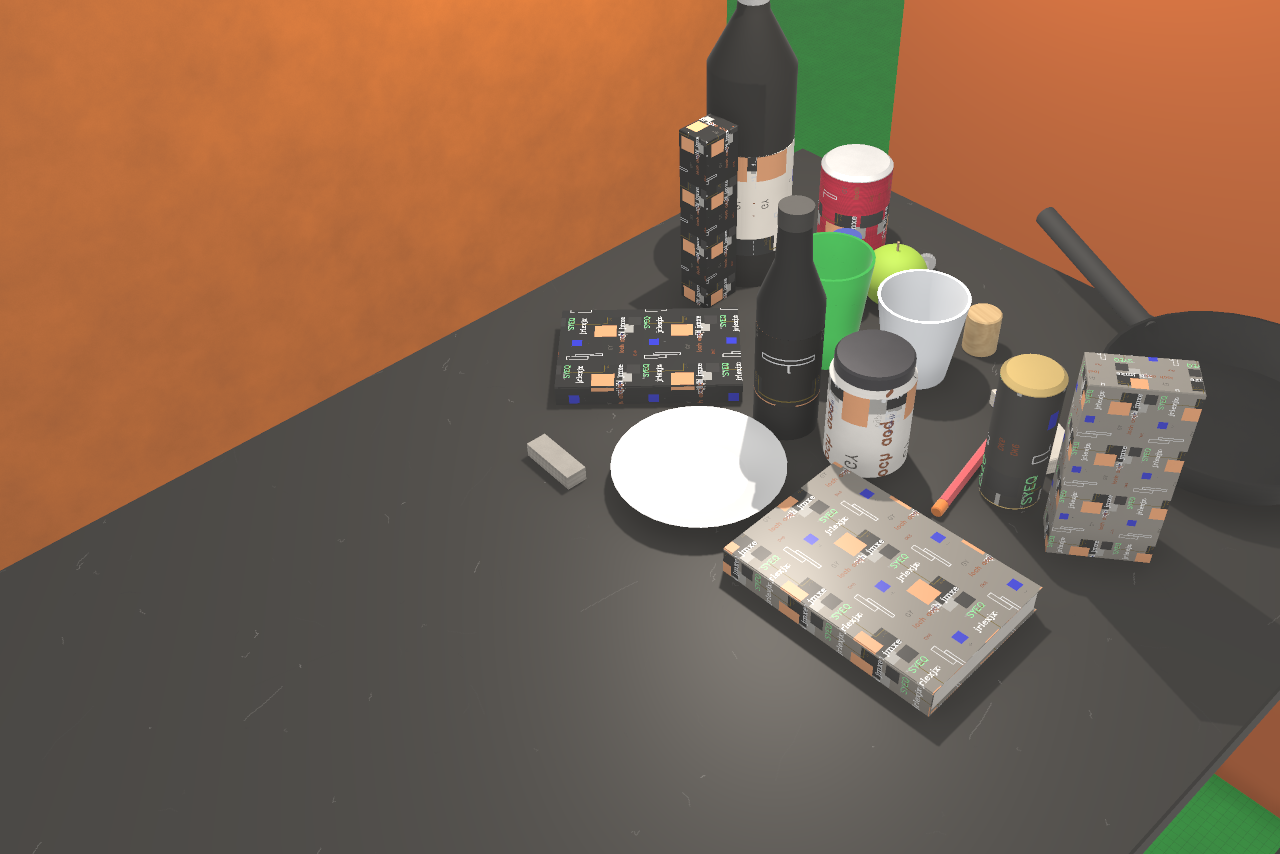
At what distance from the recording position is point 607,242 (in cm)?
162.2

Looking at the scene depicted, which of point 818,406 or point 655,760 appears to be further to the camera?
point 818,406

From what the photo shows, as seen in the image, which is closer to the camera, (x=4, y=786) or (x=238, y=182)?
(x=4, y=786)

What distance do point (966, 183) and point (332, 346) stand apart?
822mm

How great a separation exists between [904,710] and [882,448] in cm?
24.5

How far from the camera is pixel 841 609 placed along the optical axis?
983 mm

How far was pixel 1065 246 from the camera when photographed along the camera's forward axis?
1.28m

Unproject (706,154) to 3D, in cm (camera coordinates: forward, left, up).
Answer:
(120.0, -6.2, 25.6)

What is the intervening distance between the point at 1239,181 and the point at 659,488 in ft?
2.39

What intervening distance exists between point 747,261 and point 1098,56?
18.37 inches

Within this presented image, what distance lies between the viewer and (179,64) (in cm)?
112.5

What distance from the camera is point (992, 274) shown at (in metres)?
1.35

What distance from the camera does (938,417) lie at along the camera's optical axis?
3.886 ft

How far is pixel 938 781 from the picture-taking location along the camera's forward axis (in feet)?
2.95

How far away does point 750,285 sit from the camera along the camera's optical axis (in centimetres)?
134.6

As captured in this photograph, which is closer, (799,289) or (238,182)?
(799,289)

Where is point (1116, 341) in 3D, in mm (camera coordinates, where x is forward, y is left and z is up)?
(1189, -443, 79)

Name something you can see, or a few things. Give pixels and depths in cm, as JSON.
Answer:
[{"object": "bottle", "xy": [790, 328], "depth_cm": 108.3}, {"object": "jar", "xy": [870, 402], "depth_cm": 106.3}]
